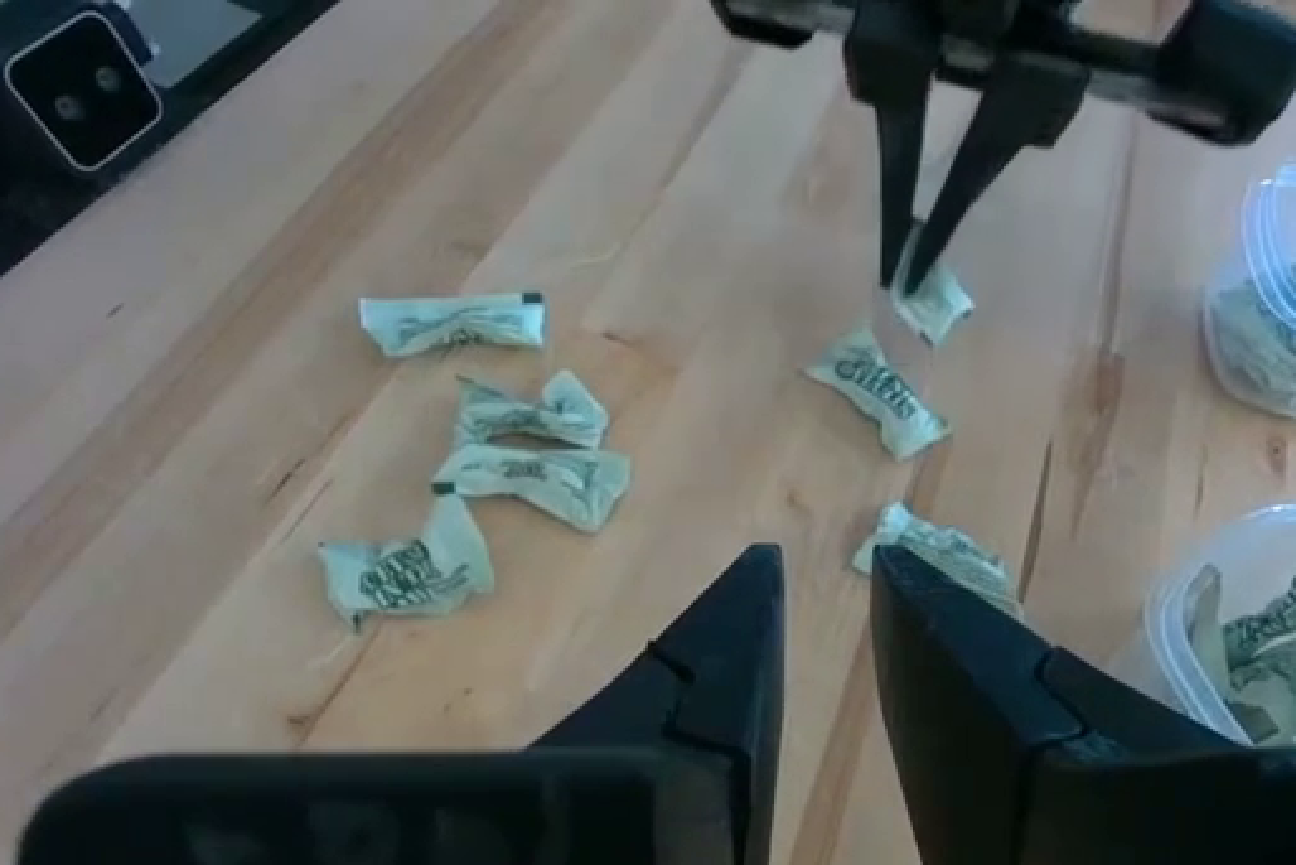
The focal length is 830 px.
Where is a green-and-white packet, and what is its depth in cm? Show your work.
Position in the image: (566, 419)
Endpoints: (460, 409), (603, 409)
Span in pixels = 603 − 460 = 143 px
Actual span ≈ 4.5 cm
Depth = focal length × actual span ÷ span in pixels = 830 × 4.5 ÷ 143 = 26.1 cm
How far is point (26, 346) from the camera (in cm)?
26.8
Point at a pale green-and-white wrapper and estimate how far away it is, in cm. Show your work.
Position in the image: (409, 576)
Endpoints: (330, 600), (482, 539)
Span in pixels = √((482 − 330)² + (600 − 539)²) = 164 px
Actual span ≈ 4.7 cm
Depth = focal length × actual span ÷ span in pixels = 830 × 4.7 ÷ 164 = 23.8 cm
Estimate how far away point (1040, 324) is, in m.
0.325
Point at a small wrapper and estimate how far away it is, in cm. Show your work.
Position in the image: (853, 369)
Endpoints: (832, 345), (924, 445)
Span in pixels = √((924 − 832)² + (445 − 345)²) = 136 px
Actual span ≈ 5.1 cm
Depth = focal length × actual span ÷ span in pixels = 830 × 5.1 ÷ 136 = 31.1 cm
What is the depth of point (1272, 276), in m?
0.277
